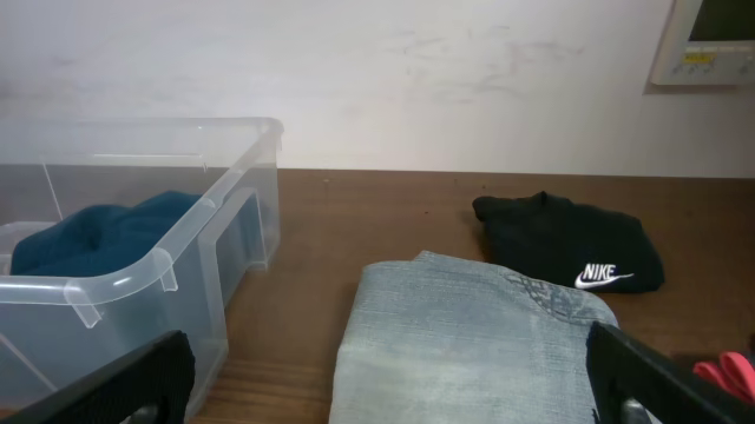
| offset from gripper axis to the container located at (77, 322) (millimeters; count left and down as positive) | 163, 71 |
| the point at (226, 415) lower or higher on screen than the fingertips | lower |
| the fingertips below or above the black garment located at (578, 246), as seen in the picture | below |
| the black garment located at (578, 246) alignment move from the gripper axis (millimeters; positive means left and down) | -203, 121 |
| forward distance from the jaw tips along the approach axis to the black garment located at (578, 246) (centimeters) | 26 |
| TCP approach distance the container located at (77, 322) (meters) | 0.09 |
